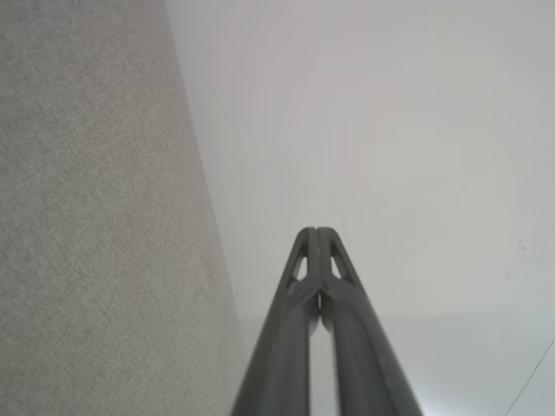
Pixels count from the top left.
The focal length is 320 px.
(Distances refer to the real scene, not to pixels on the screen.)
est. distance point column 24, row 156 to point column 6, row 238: 40mm
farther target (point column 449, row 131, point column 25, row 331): point column 449, row 131
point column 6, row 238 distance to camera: 161mm
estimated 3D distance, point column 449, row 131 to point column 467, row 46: 138mm
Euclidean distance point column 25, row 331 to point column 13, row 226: 52mm
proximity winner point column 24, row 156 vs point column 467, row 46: point column 24, row 156
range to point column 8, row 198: 162mm
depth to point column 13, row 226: 164mm
